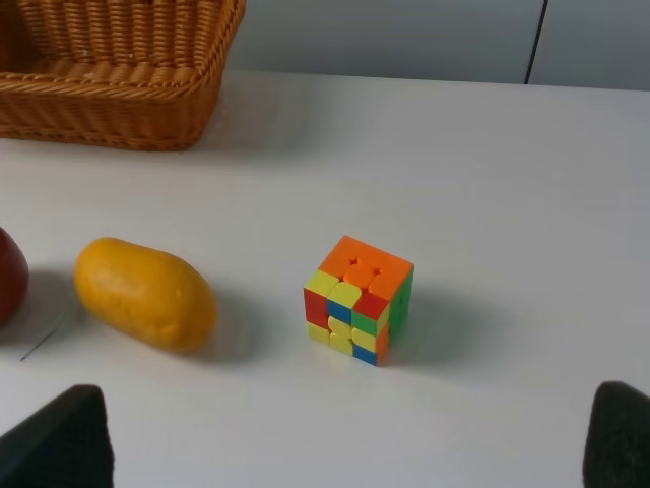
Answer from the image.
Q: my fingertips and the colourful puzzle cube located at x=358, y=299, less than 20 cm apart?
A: No.
